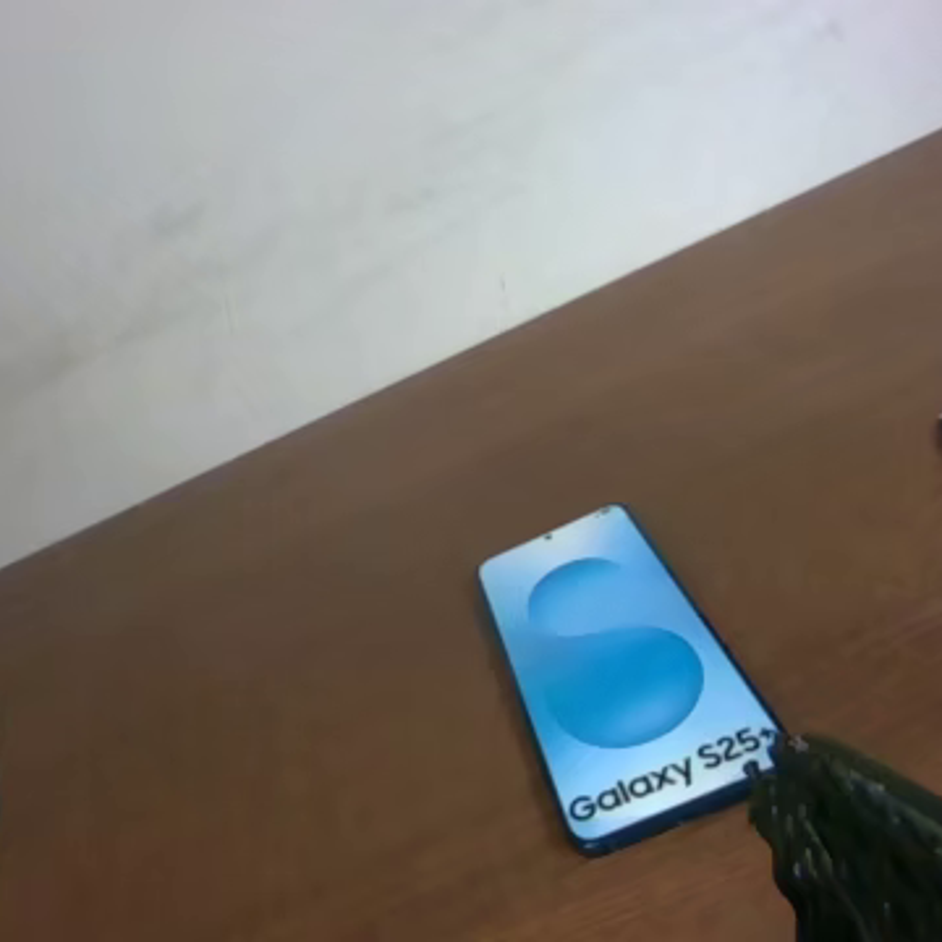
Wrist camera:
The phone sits 0.293 m from the camera.
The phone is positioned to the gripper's right.
